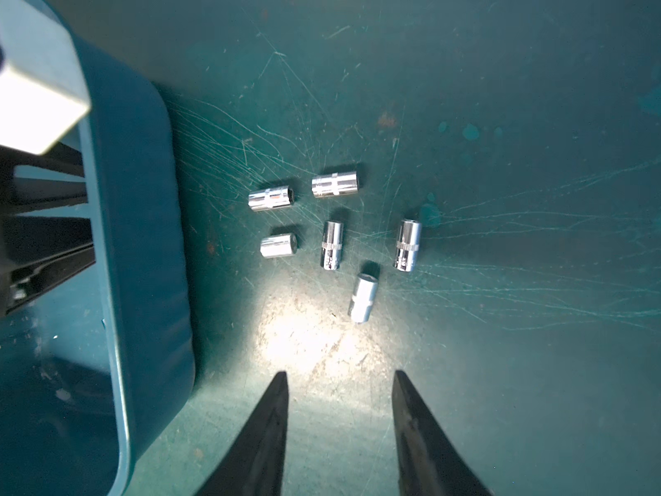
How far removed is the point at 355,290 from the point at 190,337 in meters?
0.112

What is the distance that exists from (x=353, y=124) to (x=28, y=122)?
0.434ft

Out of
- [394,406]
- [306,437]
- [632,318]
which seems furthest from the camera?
[306,437]

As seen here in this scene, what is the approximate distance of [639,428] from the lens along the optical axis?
0.487 ft

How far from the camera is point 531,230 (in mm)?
147

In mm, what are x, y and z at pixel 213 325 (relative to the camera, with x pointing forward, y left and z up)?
(195, 81, -50)

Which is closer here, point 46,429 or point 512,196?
point 512,196

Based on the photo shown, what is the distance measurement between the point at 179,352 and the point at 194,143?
123 mm

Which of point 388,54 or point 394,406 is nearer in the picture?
point 394,406

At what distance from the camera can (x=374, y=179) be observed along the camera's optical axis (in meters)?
0.160

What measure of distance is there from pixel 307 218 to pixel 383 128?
66mm

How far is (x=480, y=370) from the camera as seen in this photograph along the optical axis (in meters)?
0.161

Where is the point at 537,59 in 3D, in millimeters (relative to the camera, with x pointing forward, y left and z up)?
(137, -105, 89)

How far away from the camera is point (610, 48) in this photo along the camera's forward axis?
13.1 cm

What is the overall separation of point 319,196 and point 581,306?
0.493 ft

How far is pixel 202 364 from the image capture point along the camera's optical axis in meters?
0.200

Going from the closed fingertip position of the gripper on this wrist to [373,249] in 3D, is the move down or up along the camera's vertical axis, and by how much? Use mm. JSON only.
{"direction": "up", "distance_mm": 48}

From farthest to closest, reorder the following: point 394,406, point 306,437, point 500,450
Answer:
point 306,437 > point 500,450 > point 394,406

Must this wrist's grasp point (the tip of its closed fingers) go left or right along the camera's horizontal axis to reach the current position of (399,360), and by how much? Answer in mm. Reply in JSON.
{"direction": "right", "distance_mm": 41}

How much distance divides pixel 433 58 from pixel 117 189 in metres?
0.169

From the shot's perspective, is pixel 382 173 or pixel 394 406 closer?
pixel 394 406

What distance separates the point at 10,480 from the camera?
17.0cm

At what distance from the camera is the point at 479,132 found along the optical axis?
146mm

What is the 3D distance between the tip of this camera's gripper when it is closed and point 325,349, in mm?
84

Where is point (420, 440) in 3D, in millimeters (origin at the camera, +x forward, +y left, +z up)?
(68, -22, -43)

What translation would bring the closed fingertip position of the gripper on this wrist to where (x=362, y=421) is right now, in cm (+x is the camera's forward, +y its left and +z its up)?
(8.4, -1.9, -5.5)

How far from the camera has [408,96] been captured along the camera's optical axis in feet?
0.497
